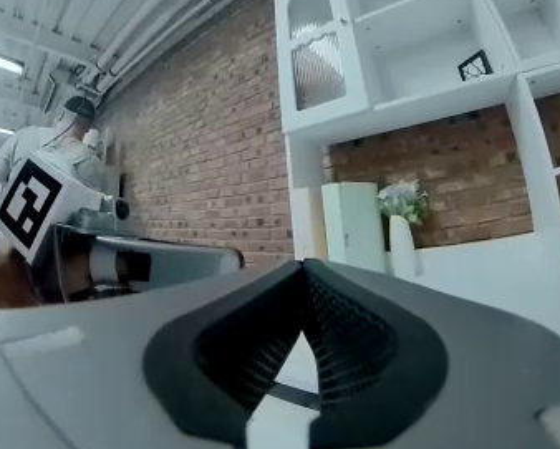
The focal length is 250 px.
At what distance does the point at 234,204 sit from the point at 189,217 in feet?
1.432

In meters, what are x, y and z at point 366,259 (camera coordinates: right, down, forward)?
(0.257, 0.112, 0.752)

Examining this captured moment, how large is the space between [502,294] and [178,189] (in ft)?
5.895

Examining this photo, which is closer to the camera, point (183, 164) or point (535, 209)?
point (535, 209)

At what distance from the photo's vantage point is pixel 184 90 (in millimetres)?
1655

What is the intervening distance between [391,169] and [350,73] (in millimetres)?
416

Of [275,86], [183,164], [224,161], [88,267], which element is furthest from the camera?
[183,164]

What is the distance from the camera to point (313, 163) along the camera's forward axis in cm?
91.3

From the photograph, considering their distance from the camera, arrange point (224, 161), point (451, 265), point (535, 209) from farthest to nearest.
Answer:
1. point (224, 161)
2. point (451, 265)
3. point (535, 209)

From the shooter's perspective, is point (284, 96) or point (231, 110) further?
point (231, 110)

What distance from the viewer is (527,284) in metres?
0.491

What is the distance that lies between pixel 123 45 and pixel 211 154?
1.742 m

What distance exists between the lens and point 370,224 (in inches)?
30.66

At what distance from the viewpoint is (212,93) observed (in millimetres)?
1464

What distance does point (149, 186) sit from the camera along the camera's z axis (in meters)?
1.983

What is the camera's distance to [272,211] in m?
1.240

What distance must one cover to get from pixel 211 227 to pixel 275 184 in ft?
1.777

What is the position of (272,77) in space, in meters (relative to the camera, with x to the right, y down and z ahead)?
(-0.055, -0.770, 1.175)

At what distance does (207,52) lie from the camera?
1490 millimetres

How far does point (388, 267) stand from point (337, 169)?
1.424 feet

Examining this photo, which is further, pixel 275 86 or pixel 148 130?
pixel 148 130

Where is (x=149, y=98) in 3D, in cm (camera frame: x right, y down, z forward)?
(-123.8, -107.3, 200.2)

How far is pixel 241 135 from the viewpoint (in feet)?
4.379
